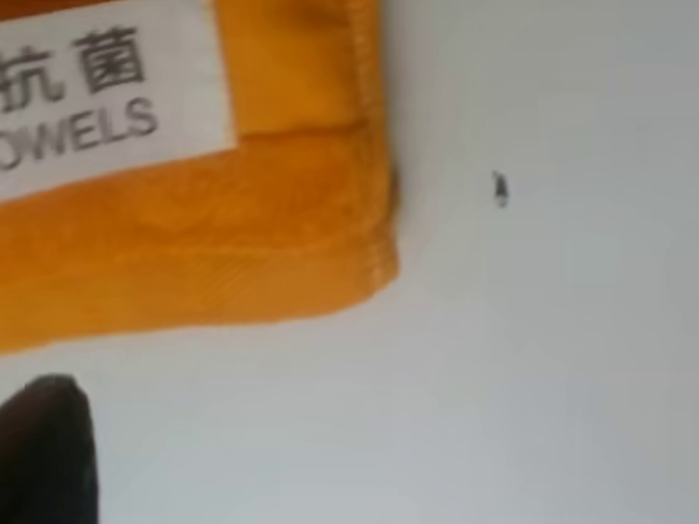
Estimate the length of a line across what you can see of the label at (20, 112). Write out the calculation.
Actual span ≈ 3.0 cm
Endpoints: (7, 20), (33, 192)
Span in the image = sqrt((33 - 7)^2 + (192 - 20)^2) = 174 px
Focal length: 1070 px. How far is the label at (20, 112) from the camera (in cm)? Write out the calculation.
Depth = focal length * actual span / span in the image = 1070 * 3.0 / 174 = 18.4 cm
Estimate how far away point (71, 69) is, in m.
0.18
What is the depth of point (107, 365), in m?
0.21
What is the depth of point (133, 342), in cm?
20.7
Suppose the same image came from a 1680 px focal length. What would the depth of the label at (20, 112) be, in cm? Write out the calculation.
Depth = focal length * actual span / span in the image = 1680 * 3.0 / 174 = 29.0 cm
